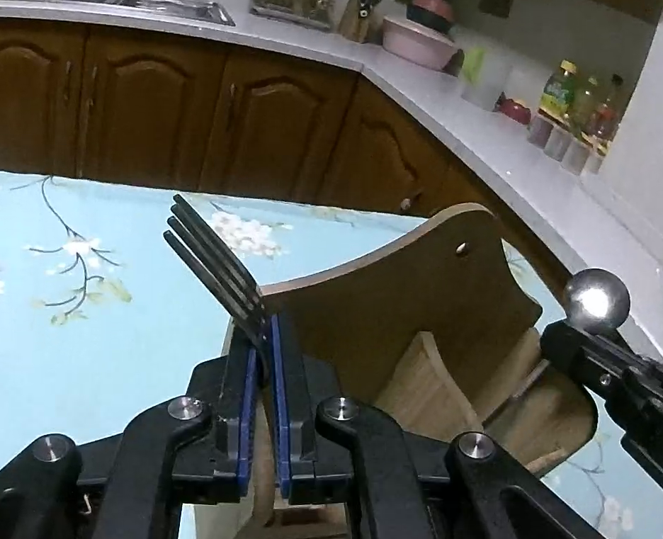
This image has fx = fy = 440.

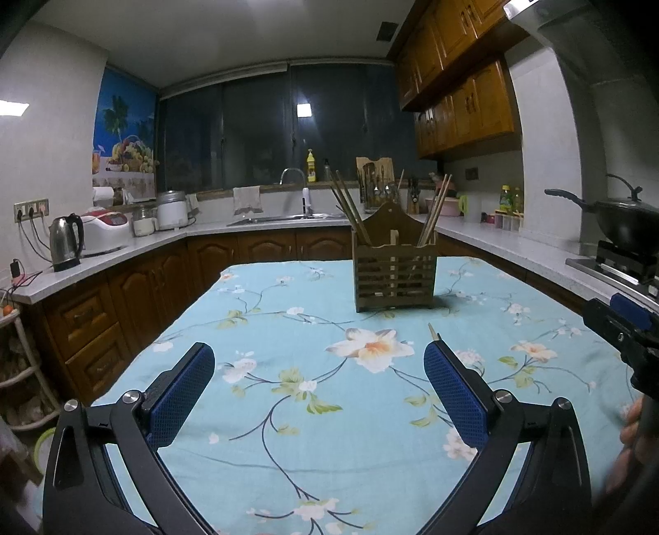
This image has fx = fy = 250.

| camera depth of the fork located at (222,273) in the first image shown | 11.1 centimeters. |
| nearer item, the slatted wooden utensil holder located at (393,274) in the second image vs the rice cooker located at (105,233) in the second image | The slatted wooden utensil holder. |
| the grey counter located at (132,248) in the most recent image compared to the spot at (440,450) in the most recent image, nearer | The spot at (440,450) in the most recent image. |
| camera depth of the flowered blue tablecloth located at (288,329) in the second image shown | 38.4 centimeters. |
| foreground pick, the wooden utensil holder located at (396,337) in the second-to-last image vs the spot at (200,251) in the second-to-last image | The spot at (200,251) in the second-to-last image. |
